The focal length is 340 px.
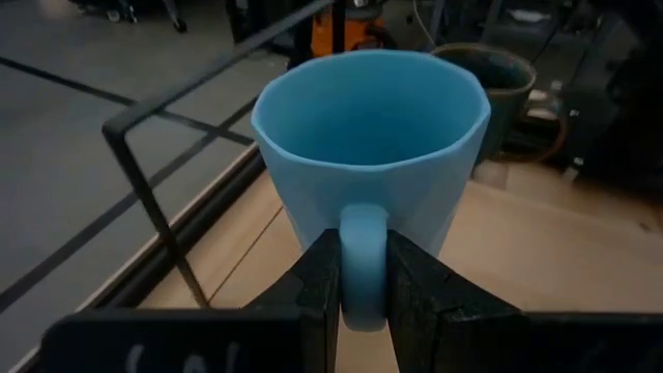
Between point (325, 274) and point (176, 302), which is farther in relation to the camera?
point (176, 302)

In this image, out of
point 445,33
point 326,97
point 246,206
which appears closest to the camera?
point 326,97

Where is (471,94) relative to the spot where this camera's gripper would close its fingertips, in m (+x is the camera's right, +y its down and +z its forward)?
(0.044, -0.056, 0.020)

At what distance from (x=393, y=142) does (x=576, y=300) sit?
0.169 m

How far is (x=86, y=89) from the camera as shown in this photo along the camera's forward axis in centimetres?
222.5

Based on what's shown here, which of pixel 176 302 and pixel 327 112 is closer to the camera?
pixel 327 112

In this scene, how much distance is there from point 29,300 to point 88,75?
1845mm

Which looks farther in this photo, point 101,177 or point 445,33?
point 445,33

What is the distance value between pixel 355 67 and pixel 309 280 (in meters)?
0.112

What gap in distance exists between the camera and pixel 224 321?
0.034m

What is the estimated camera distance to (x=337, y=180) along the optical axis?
103 millimetres

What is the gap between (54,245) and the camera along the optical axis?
1.335m

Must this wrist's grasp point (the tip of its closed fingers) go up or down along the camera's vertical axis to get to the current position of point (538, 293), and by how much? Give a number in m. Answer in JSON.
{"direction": "down", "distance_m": 0.050}

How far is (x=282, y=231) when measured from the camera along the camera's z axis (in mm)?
290

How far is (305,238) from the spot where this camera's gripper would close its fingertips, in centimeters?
2.8

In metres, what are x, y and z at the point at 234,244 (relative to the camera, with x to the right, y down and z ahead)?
(-0.086, 0.046, 0.289)

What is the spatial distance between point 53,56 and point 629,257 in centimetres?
352.3

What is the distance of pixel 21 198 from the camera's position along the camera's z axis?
4.970 feet

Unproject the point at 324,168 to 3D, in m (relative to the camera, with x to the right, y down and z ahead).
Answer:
(-0.003, -0.007, 0.101)

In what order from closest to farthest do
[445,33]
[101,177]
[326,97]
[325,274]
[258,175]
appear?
[325,274] < [326,97] < [258,175] < [101,177] < [445,33]

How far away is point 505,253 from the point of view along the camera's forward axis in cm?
24.4

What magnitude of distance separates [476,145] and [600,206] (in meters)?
0.310

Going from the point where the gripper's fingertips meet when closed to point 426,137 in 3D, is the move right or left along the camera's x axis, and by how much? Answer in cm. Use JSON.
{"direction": "right", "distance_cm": 3.3}

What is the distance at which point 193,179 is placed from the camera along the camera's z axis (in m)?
1.628

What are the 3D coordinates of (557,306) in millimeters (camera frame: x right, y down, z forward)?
(145, 75, 215)

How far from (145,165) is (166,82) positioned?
915 mm

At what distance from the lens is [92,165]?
169.0cm
